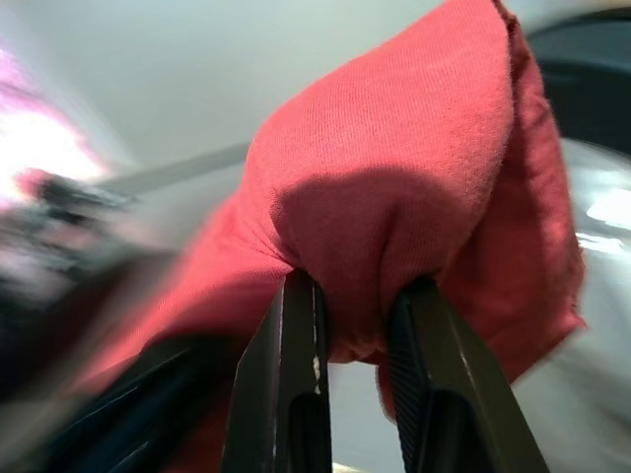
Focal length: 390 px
[request] How far does pixel (347, 268) lie from the point of view of this shot in cm? A rough figure will do. Don't use digits.
[reply] Nine centimetres.
[request] Point to the cloth. Answer "unknown" if you can't see it.
[reply] (395, 198)
